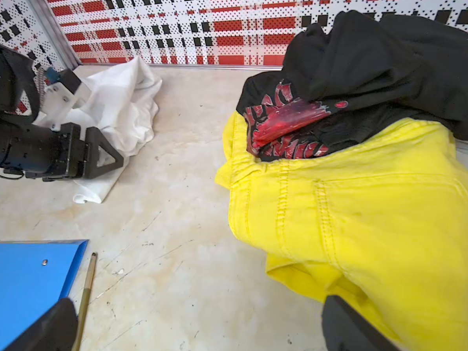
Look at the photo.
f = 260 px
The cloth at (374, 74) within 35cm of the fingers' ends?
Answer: yes
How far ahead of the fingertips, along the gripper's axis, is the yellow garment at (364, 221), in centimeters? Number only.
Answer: 11.6
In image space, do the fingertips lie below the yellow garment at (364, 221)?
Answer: yes
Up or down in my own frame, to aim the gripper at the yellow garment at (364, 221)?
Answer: down
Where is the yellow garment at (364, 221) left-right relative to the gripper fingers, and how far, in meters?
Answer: 0.139 right
